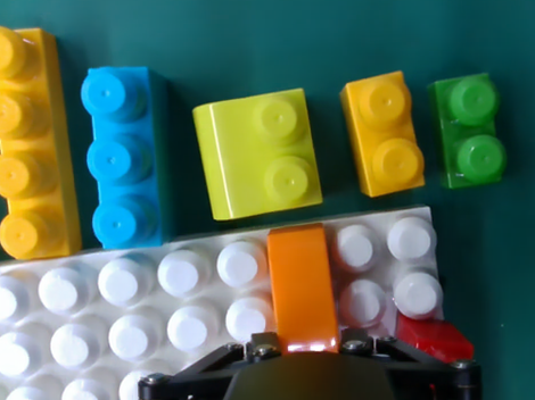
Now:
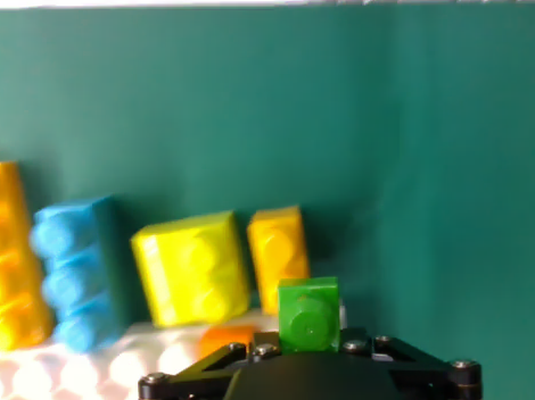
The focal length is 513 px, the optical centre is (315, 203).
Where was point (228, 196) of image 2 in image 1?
[300, 77]
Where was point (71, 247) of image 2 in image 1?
[124, 107]
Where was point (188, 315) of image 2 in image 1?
[255, 201]
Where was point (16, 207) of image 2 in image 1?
[53, 86]
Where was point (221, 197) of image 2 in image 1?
[291, 78]
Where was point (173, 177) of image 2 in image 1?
[235, 58]
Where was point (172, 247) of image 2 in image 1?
[238, 118]
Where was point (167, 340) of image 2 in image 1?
[226, 245]
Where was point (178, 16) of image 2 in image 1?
out of view
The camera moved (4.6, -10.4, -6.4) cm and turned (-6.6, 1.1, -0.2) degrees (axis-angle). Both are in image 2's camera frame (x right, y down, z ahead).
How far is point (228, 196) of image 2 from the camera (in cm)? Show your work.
Same point in image 1: (300, 77)
Lens distortion: small
Without the rotation = (300, 77) rotated by (6.6, -1.1, 0.2) degrees = (290, 12)
Parallax in y = 12 − 196 = -184 px
Pixels from centre = 12 − 203 = -191 px
Depth = (focal length × move down − pixels from centre × move ahead) ÷ parallax = (513 × (-10.4) − (-191) × (-6.4)) ÷ (-184) = (-5335.2 − 1222.4) ÷ (-184) = -6557.6 ÷ (-184) = 35.6 cm
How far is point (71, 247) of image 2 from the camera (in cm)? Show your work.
Same point in image 1: (124, 107)
Lens distortion: small
Without the rotation = (124, 107) rotated by (6.6, -1.1, 0.2) degrees = (107, 43)
Parallax in y = 43 − 247 = -204 px
Pixels from centre = 43 − 203 = -160 px
Depth = (focal length × move down − pixels from centre × move ahead) ÷ parallax = (513 × (-10.4) − (-160) × (-6.4)) ÷ (-204) = (-5335.2 − 1024) ÷ (-204) = -6359.2 ÷ (-204) = 31.2 cm
